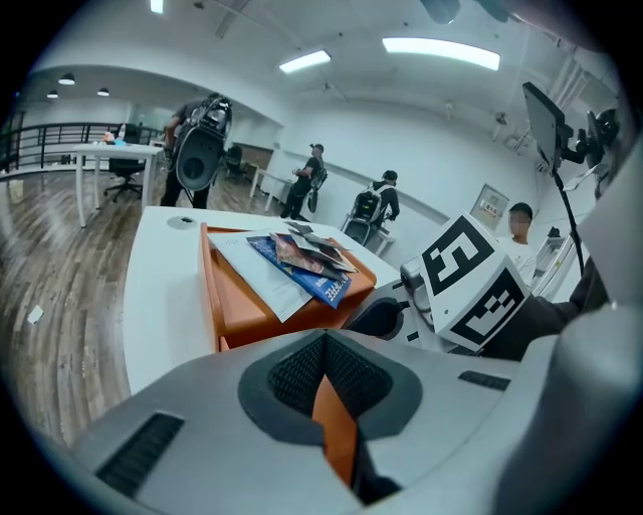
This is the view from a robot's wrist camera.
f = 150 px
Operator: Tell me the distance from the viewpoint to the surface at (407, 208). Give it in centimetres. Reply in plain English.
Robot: I'd estimate 225 centimetres.
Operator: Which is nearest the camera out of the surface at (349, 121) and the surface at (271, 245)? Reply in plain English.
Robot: Should be the surface at (271, 245).
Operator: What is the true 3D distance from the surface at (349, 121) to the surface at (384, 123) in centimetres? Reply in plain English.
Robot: Approximately 79 centimetres.
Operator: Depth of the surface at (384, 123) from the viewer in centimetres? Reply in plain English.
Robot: 218 centimetres or so.
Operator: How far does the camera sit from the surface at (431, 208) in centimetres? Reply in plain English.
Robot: The camera is 203 centimetres from the surface at (431, 208).
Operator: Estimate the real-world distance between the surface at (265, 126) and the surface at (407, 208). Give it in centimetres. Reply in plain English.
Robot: Best guess: 469 centimetres.
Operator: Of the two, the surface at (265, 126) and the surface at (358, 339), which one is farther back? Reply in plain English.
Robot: Farther: the surface at (265, 126)
